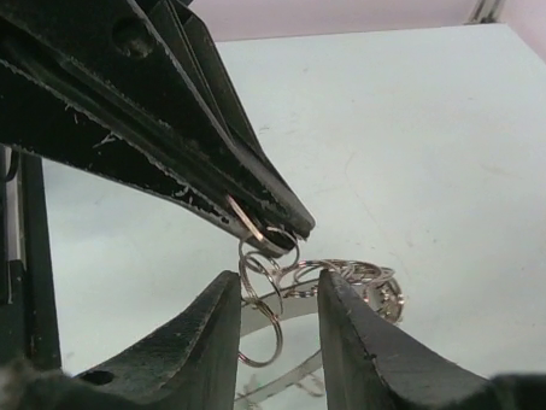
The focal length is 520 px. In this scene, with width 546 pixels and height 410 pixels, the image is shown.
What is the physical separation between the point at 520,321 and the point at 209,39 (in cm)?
42.7

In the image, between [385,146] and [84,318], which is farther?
[385,146]

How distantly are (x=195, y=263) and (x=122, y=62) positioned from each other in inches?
14.55

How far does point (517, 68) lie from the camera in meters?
0.756

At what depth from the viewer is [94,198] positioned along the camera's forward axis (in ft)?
1.654

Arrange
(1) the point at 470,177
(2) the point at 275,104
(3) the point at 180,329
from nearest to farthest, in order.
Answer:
(3) the point at 180,329
(1) the point at 470,177
(2) the point at 275,104

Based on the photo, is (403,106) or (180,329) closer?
(180,329)

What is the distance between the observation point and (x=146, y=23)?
0.110 meters

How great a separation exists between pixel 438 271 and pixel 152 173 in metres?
0.420

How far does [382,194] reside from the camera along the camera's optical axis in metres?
0.556

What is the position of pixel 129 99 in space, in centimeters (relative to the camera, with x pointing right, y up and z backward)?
(-3.2, 2.4, -11.8)

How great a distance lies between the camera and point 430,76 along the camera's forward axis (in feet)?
2.337

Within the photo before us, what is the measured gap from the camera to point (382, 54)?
2.402ft

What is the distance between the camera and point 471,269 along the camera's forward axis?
50.6 centimetres

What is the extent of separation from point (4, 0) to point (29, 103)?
2.3cm

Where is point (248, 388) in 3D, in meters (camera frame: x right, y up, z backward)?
(-0.019, -0.144, -0.400)

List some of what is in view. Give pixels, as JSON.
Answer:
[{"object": "keyring", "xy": [297, 374]}]

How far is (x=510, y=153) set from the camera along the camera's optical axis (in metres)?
0.628
